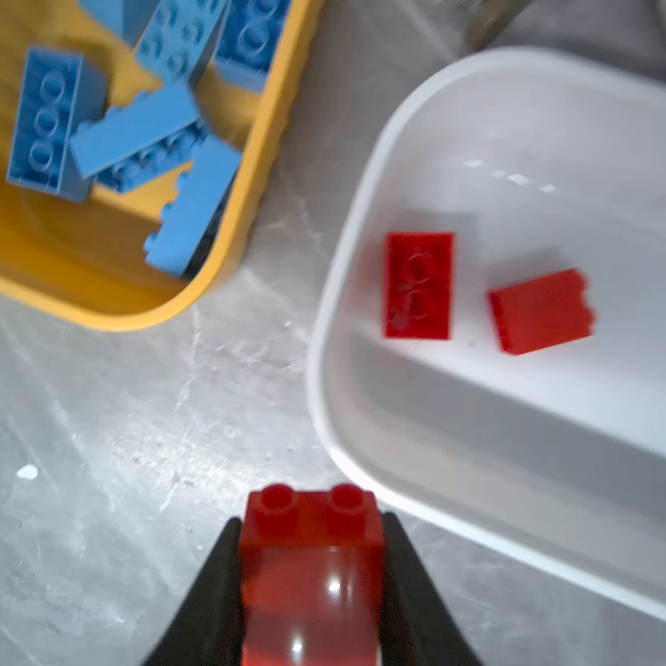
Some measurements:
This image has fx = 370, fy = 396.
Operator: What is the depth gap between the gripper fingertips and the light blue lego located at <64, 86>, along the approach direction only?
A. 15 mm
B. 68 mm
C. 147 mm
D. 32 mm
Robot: C
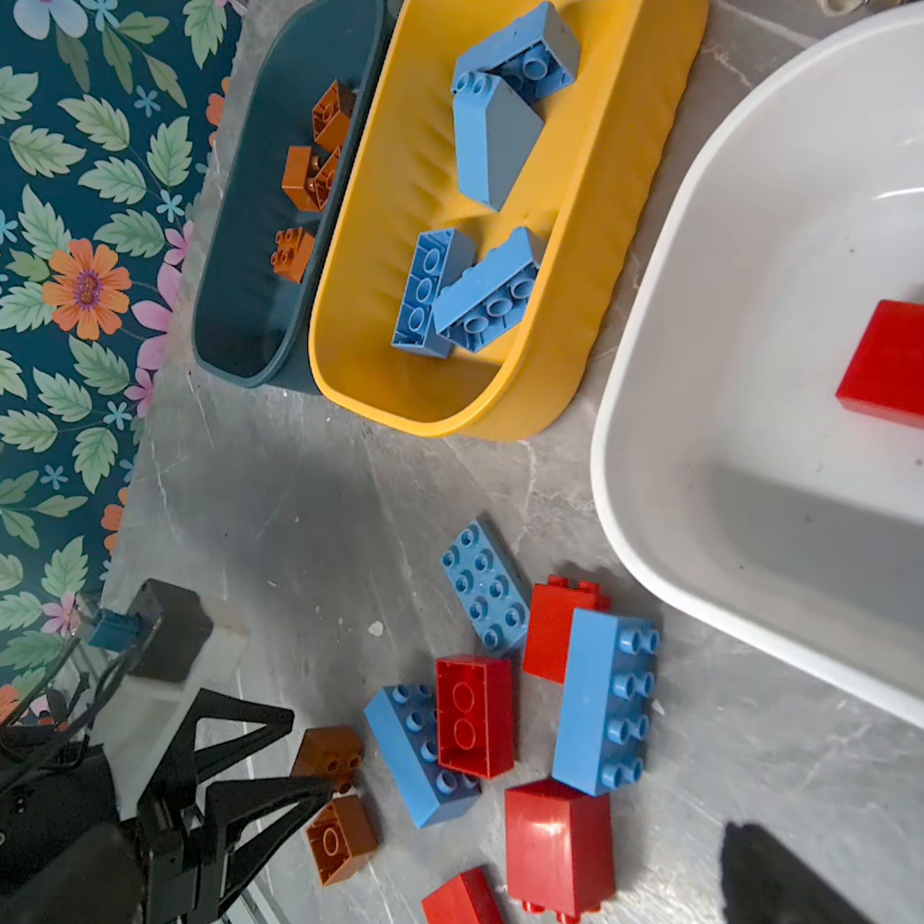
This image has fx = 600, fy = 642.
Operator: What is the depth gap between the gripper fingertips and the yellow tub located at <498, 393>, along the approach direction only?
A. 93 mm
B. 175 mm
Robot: B
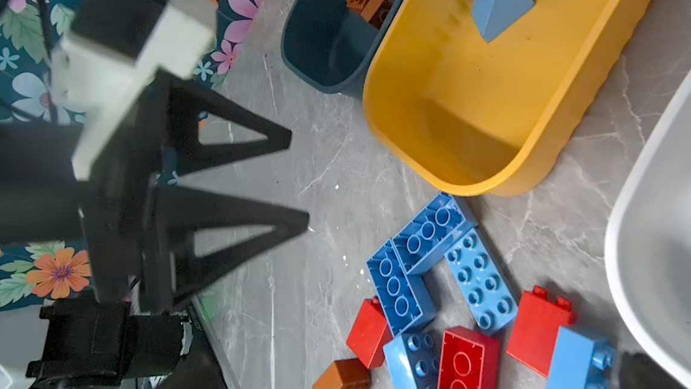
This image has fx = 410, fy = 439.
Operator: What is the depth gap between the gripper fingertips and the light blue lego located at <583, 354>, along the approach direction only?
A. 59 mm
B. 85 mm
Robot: B
